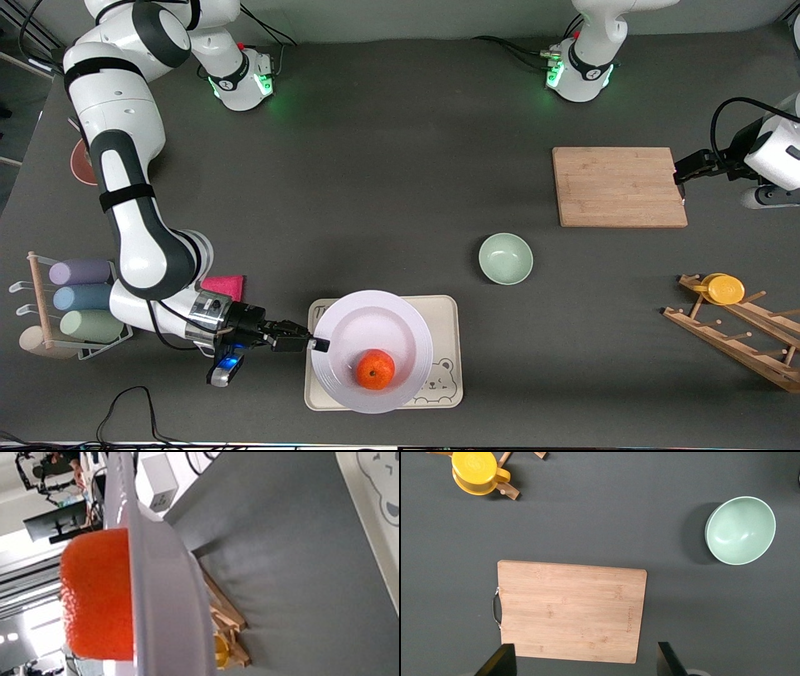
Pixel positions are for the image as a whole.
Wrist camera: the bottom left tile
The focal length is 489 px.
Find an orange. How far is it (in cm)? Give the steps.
Position in the image: (96, 596)
Edges: (92, 533), (99, 658)
Span in the image = √((99 − 92)² + (658 − 533)²) = 125 px
Actual span ≈ 5.1 cm
Depth = focal length × actual span / span in the image = 489 × 5.1 / 125 = 20.0 cm
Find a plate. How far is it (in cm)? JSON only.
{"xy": [171, 596], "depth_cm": 17.2}
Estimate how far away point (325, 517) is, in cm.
56.6
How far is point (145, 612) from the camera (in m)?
0.15
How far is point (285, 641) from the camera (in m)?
0.80
